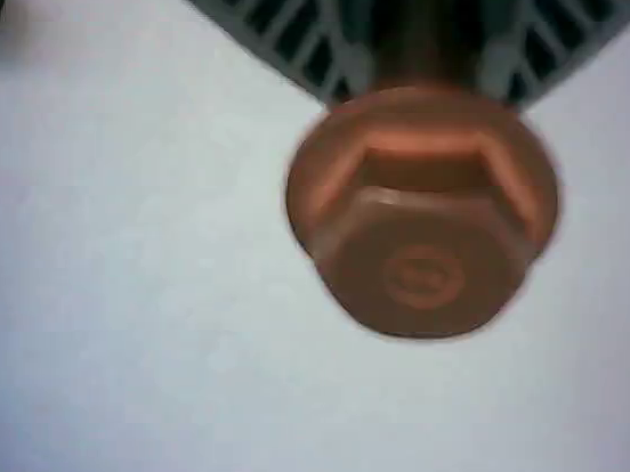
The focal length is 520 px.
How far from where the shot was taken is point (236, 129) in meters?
0.275

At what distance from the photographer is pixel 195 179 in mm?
276

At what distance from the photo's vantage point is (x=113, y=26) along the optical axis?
0.268 meters

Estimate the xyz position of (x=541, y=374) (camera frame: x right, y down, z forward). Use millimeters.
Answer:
(122, 75, 291)

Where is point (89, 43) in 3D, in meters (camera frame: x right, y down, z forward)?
(-0.120, -0.102, 0.268)

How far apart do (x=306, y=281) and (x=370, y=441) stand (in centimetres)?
9.5

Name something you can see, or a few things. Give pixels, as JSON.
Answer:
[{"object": "copper bolt", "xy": [426, 224]}]

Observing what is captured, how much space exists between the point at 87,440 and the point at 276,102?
21.1cm

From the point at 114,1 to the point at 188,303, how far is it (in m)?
0.166

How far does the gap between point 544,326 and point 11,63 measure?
0.319 meters

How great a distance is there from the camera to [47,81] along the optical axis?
269mm

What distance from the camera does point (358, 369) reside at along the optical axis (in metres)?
0.288

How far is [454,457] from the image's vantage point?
29.2 cm

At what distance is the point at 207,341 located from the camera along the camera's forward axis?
283 millimetres

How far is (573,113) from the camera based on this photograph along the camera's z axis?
0.282 metres
